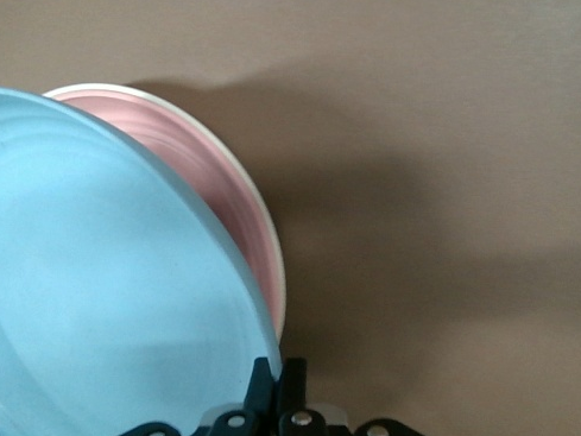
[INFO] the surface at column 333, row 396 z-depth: 0.253 metres
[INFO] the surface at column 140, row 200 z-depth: 0.159 metres
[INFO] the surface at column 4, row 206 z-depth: 0.181 metres
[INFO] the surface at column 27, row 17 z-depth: 0.270 metres
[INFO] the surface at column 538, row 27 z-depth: 0.185 metres
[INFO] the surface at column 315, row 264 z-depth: 0.241 metres
